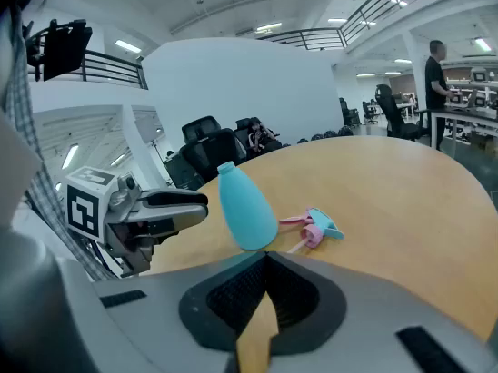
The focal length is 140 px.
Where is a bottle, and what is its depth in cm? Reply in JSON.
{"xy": [250, 219], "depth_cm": 20.6}
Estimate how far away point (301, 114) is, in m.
2.450
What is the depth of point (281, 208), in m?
0.310
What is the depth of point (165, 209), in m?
0.141
